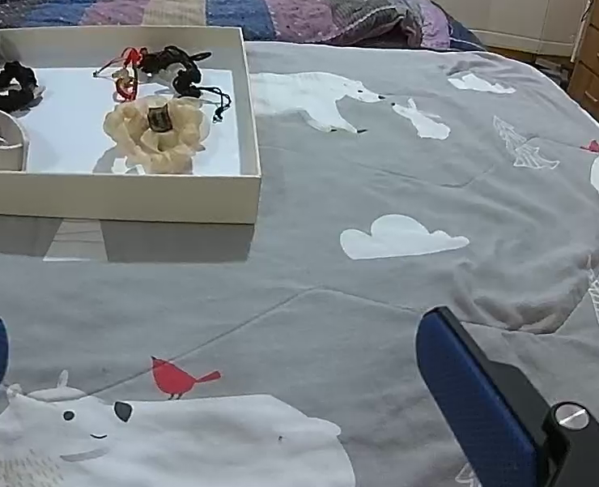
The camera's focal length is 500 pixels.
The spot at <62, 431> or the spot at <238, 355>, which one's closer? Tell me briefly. The spot at <62, 431> is closest.
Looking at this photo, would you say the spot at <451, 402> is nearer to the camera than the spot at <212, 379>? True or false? True.
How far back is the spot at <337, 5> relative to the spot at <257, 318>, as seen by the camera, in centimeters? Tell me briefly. 96.4 cm, approximately.
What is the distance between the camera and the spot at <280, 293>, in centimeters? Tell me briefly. About 25.8 cm.
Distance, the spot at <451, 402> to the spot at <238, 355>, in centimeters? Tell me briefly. That's roughly 14.0 cm.
